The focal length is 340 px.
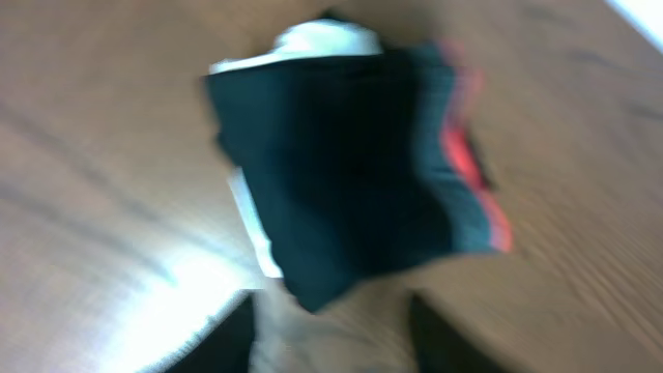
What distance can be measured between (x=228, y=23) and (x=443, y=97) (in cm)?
23.3

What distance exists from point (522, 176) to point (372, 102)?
27.1 centimetres

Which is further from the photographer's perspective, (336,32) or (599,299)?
(599,299)

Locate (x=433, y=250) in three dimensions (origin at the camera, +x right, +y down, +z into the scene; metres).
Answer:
(0.074, 0.047, 0.250)

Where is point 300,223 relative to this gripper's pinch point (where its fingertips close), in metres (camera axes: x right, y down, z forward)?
(-0.020, -0.010, 0.121)

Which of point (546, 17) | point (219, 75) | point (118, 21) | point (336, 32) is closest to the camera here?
point (219, 75)

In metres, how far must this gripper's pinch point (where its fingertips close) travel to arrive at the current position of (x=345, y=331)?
0.297

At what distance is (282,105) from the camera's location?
0.693ft

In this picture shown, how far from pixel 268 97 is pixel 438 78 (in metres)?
0.129

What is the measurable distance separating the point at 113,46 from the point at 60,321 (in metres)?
0.267

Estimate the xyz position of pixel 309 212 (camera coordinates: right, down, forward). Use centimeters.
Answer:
(-1.6, 1.7, 21.6)

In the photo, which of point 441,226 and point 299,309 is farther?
point 299,309

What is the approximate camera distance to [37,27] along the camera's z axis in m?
0.310

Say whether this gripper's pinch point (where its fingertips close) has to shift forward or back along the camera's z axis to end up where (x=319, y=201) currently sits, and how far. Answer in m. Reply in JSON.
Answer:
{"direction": "forward", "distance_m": 0.124}

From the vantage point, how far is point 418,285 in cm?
38.1

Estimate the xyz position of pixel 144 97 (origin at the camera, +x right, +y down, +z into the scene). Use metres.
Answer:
(-0.186, -0.087, 0.327)

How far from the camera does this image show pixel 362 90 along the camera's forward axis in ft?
0.761

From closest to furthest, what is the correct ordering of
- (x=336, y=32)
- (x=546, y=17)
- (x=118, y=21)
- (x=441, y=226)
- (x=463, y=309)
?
1. (x=441, y=226)
2. (x=336, y=32)
3. (x=118, y=21)
4. (x=463, y=309)
5. (x=546, y=17)

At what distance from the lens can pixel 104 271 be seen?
320 millimetres

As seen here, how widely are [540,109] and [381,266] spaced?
32.1 cm

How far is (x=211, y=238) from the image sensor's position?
33.9 centimetres

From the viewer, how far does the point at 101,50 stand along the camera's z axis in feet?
1.050

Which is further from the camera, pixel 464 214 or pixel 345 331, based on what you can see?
pixel 345 331

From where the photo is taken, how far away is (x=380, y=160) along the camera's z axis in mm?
244

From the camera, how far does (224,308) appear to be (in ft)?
1.119

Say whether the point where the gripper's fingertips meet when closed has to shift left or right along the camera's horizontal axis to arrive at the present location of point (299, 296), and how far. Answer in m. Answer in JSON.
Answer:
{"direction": "left", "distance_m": 0.024}

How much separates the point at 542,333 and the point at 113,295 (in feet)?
1.591
